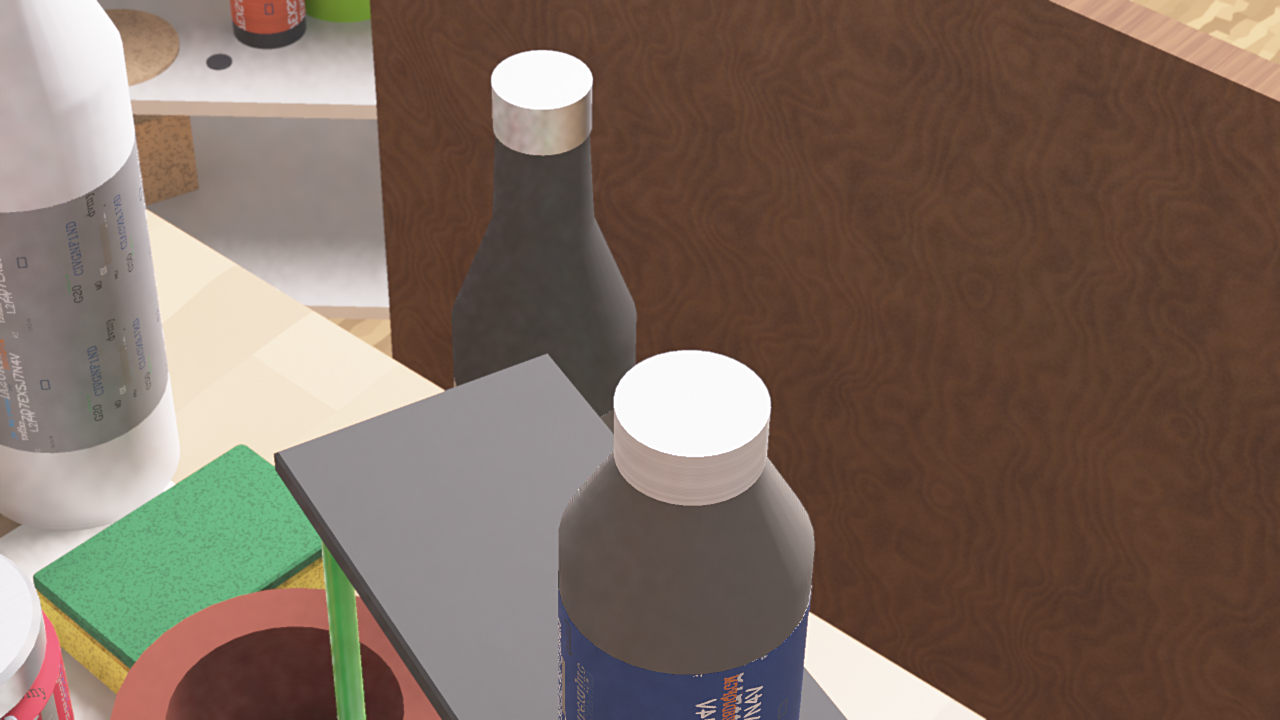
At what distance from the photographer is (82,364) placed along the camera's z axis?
2.875 ft

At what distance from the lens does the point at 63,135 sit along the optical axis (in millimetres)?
815

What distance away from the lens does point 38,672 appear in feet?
2.285

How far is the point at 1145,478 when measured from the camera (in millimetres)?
1024

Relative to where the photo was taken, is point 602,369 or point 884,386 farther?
point 884,386

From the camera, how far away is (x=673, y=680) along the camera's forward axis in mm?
495

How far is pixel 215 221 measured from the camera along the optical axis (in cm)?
212.3

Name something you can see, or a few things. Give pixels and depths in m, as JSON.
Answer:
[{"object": "bottle", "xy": [684, 557], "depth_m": 0.482}]

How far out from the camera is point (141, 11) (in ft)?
6.530

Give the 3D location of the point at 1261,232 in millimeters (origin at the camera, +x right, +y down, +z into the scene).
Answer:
(228, -47, 918)

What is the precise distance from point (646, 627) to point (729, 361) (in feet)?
0.178

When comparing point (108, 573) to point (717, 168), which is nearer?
point (108, 573)

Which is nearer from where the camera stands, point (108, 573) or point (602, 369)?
point (602, 369)

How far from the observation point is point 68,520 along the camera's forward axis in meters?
0.922

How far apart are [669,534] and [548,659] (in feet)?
0.393

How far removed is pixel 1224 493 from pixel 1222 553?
3.1cm

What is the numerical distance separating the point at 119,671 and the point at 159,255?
0.812ft

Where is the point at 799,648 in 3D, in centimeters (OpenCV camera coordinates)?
(3.3, 5.9, 51.1)
